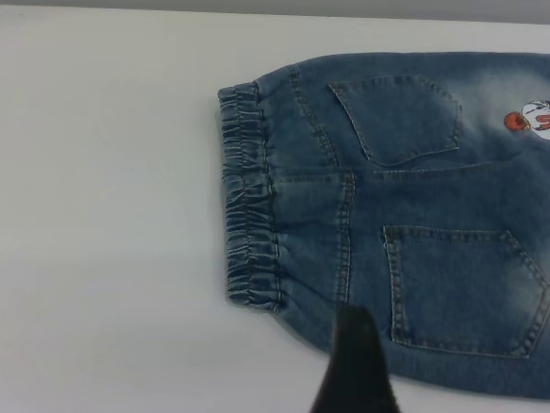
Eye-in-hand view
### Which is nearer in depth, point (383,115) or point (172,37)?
Looks like point (383,115).

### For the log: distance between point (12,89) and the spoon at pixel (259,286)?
I don't see any spoon in this image.

